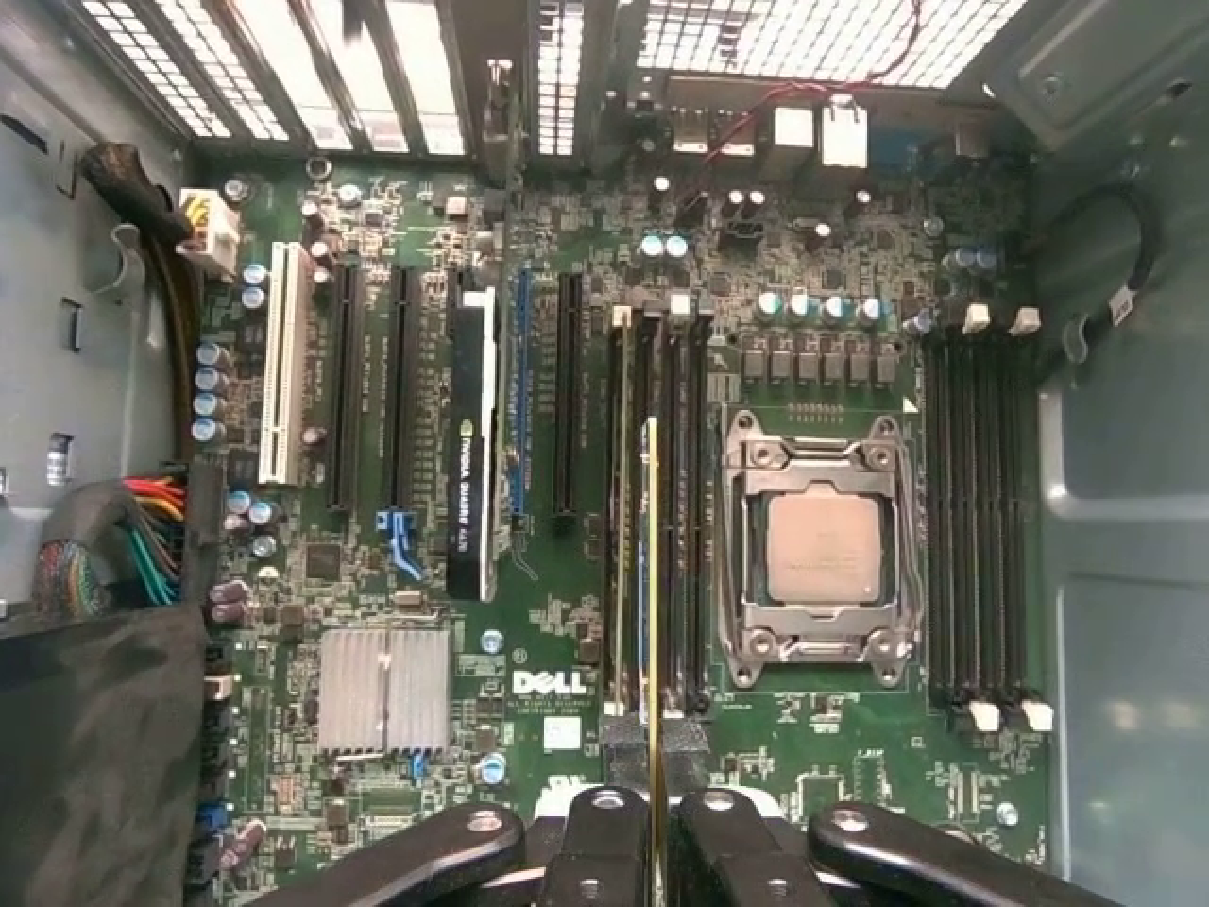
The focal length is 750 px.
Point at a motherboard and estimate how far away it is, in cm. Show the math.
Position in the image: (590, 454)
Edges: (226, 533), (1034, 501)
Apparent span = √((1034 − 226)² + (533 − 501)²) = 809 px
Physical span ≈ 30.5 cm
Distance from the camera = focal length × physical span / apparent span = 750 × 30.5 / 809 = 28.3 cm
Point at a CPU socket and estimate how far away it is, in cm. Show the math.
Position in the image: (817, 571)
Edges: (817, 439), (817, 662)
Apparent span = 662 − 439 = 223 px
Physical span ≈ 8.3 cm
Distance from the camera = focal length × physical span / apparent span = 750 × 8.3 / 223 = 27.9 cm
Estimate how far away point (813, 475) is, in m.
0.280
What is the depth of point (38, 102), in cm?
19.5
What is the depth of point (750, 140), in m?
0.280
